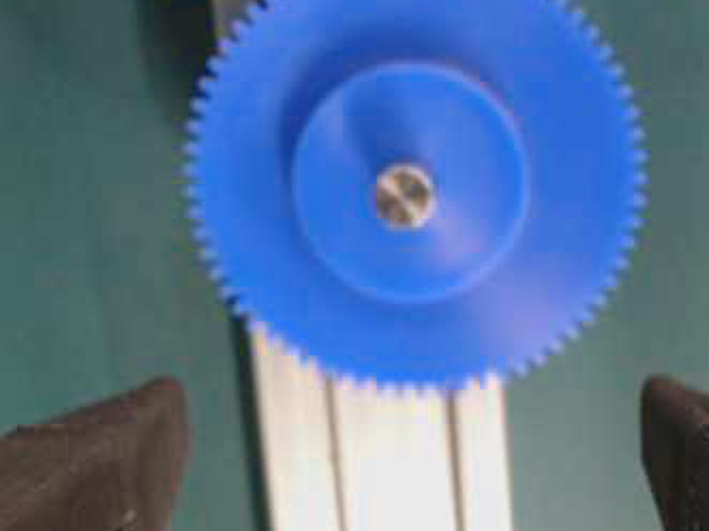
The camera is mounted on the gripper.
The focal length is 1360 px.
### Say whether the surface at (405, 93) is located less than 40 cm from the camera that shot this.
yes

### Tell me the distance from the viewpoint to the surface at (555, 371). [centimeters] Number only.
36.4

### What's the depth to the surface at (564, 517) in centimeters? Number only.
37.2

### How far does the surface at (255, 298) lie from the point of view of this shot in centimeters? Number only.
31.3

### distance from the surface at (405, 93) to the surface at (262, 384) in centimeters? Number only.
9.7

